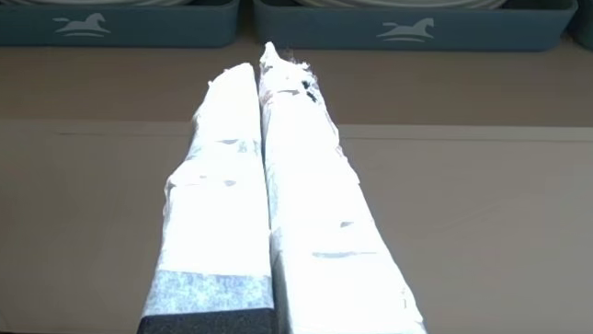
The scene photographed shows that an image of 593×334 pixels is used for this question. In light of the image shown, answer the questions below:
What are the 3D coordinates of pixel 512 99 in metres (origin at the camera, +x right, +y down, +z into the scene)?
(0.161, -0.052, 0.469)

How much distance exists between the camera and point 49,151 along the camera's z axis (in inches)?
16.80

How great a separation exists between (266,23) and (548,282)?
0.365 m

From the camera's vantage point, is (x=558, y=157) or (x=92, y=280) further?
(x=92, y=280)

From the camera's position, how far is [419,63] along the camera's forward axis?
484 mm

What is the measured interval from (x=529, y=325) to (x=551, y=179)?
24.0cm

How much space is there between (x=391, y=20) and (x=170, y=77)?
179 mm

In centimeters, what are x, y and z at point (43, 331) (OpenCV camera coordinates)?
(-28.3, 18.5, 64.3)

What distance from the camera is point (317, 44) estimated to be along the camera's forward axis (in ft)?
1.568

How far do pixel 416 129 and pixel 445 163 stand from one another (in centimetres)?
4.3

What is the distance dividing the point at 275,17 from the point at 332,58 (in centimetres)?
5.8

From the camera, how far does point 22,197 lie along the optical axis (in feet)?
1.509

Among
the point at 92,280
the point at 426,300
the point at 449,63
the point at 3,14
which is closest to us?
the point at 3,14

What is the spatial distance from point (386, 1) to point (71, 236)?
33.0cm

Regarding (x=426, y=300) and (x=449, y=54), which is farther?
(x=426, y=300)

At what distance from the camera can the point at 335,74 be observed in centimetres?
46.8

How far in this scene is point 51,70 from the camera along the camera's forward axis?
441 millimetres

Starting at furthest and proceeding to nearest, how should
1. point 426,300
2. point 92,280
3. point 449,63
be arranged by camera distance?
point 426,300
point 92,280
point 449,63

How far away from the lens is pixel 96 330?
0.642m

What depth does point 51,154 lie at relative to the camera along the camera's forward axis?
1.410 feet

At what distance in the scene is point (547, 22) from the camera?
19.18 inches

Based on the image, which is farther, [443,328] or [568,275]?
[443,328]

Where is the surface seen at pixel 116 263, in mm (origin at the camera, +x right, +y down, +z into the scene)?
(-166, 88, 532)
